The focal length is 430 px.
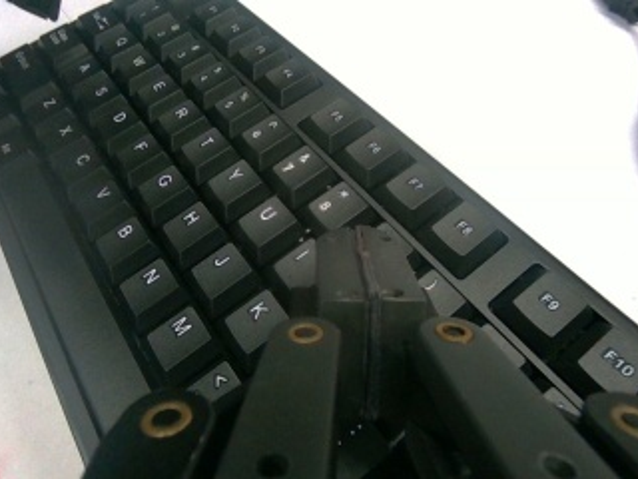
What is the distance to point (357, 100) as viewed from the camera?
151mm

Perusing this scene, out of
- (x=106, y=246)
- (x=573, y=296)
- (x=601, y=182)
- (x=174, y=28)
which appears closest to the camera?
(x=573, y=296)

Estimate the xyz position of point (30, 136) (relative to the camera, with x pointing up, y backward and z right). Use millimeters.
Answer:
(39, -162, -110)

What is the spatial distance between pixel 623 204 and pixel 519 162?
36 millimetres

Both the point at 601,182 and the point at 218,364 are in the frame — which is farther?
the point at 601,182

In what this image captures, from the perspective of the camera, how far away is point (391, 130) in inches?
5.63

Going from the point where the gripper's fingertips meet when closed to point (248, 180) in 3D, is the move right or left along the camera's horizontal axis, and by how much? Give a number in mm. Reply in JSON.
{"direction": "left", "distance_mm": 30}

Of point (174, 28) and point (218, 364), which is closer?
point (218, 364)

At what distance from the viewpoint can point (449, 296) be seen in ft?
0.36

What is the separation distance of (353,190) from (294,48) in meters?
0.07

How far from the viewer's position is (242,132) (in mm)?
147

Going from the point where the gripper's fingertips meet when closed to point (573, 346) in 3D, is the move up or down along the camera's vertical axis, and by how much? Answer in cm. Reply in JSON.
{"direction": "down", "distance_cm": 1.9}

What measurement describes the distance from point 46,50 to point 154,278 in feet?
0.42

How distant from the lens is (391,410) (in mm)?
78

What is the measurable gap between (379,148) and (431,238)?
35mm

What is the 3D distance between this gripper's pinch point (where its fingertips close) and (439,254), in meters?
0.03

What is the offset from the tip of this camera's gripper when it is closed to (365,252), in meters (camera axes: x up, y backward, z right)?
(0.004, 0.024, 0.002)

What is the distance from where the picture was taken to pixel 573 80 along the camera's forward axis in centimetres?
17.5

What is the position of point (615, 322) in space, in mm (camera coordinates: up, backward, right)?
(-20, -105, 72)

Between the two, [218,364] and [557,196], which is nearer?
[218,364]

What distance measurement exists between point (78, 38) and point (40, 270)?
111mm

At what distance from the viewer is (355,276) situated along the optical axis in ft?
0.27

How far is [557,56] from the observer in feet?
0.60

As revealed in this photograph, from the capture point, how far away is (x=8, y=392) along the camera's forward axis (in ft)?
0.43

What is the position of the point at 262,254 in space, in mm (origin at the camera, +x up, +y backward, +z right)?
(-4, -123, -16)

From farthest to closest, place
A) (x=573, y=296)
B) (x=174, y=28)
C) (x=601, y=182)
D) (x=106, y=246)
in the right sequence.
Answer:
1. (x=174, y=28)
2. (x=601, y=182)
3. (x=106, y=246)
4. (x=573, y=296)
